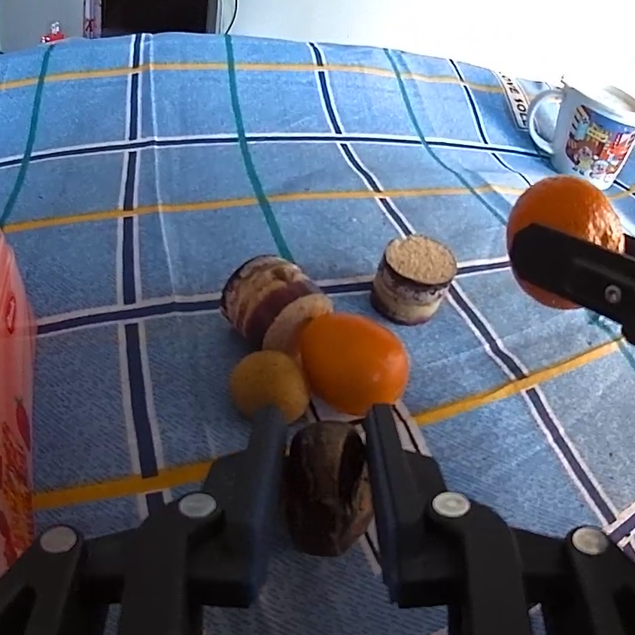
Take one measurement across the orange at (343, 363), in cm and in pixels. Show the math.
True span ≈ 3.5 cm
Opposite edges: (307, 379), (399, 340)
Apparent span = √((399 − 307)² + (379 − 340)²) = 100 px
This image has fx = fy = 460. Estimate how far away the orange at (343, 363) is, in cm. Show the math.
Depth = focal length × true span ÷ apparent span = 460 × 3.5 ÷ 100 = 16.1 cm
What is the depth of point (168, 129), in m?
0.30
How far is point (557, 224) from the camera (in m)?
0.13
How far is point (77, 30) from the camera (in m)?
2.01
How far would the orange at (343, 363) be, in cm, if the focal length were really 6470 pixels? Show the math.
Depth = focal length × true span ÷ apparent span = 6470 × 3.5 ÷ 100 = 226.4 cm
